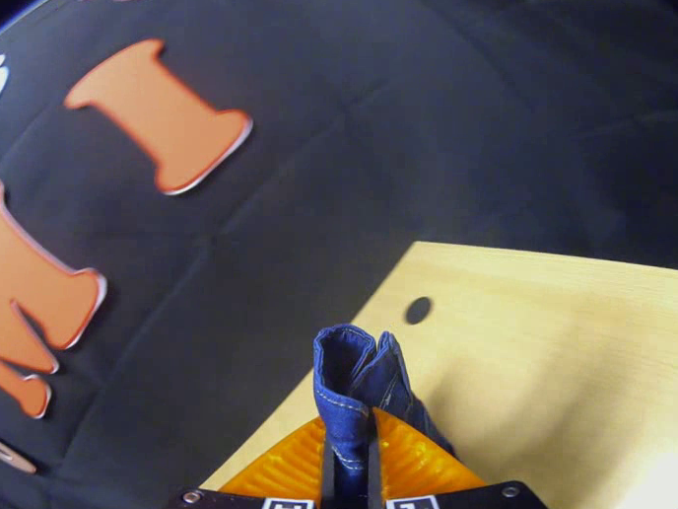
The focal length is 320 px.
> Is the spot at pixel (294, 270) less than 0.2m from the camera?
no
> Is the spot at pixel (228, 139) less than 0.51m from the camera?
yes
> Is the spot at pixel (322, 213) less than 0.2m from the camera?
no
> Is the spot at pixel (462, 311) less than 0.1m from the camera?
no
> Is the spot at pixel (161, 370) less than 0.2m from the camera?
no
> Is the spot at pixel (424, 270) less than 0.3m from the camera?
no
